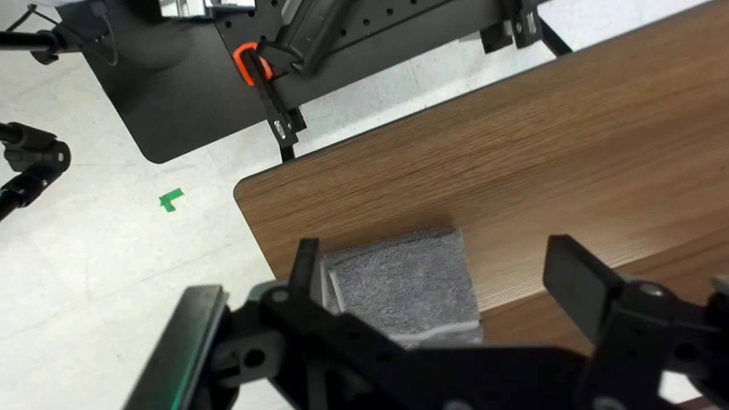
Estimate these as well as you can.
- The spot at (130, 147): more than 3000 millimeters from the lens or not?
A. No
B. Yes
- A
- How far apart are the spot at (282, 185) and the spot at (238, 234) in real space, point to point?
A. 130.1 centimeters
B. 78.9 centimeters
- B
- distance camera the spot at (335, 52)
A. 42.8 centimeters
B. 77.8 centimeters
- A
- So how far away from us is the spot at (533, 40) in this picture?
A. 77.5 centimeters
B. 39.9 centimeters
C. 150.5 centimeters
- B
